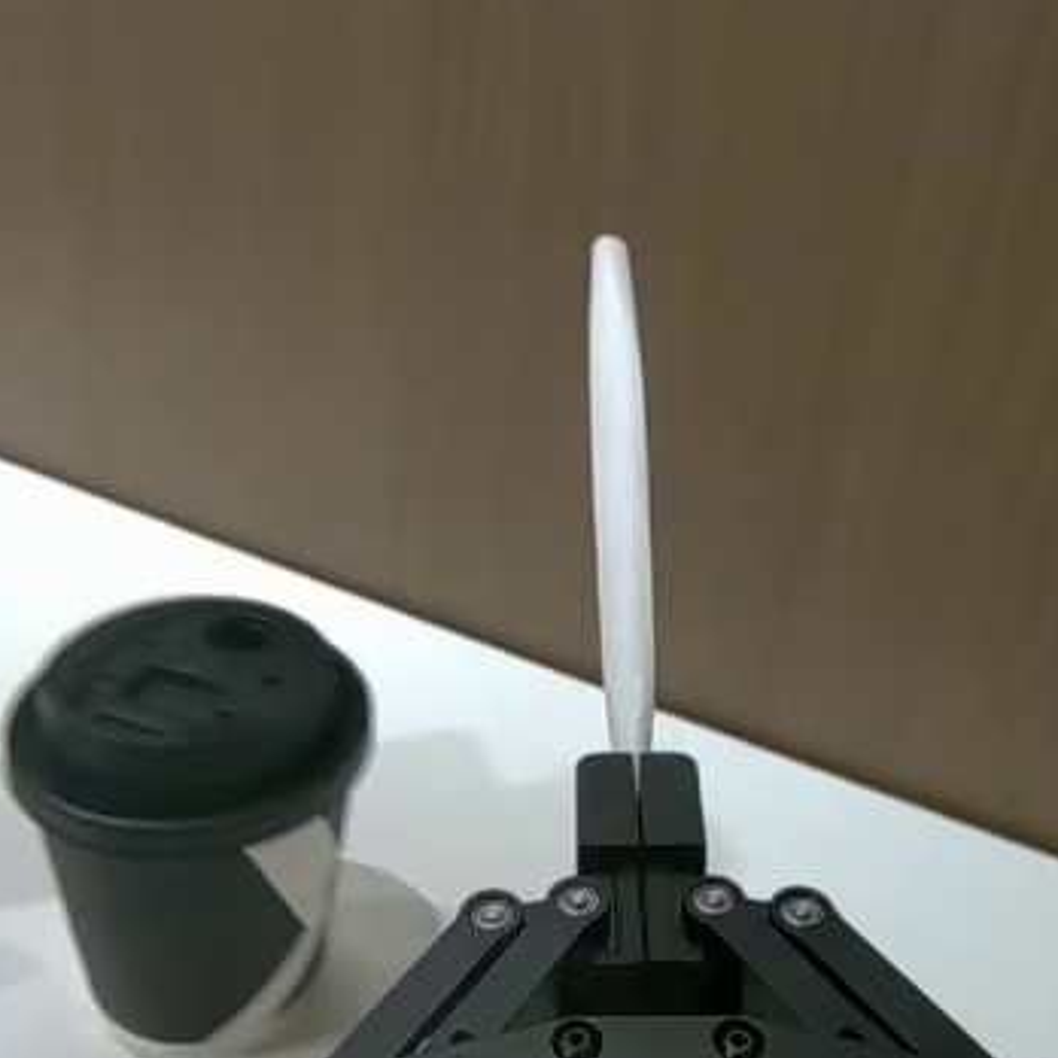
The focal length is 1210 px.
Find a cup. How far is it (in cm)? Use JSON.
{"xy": [193, 737], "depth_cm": 28.1}
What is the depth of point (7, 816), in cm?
40.6
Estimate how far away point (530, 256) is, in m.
0.440
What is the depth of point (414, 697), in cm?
48.3
